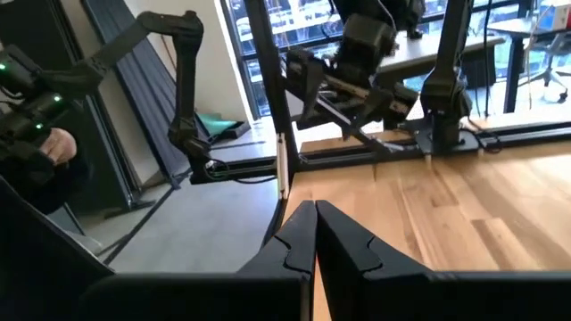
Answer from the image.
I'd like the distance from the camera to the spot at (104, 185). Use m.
2.48 m
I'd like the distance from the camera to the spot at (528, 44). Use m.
2.01 m
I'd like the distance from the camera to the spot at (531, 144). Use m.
0.61 m
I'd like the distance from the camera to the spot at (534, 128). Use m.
0.65 m
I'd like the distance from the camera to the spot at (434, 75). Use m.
0.60 m
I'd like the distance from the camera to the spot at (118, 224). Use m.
2.34 m
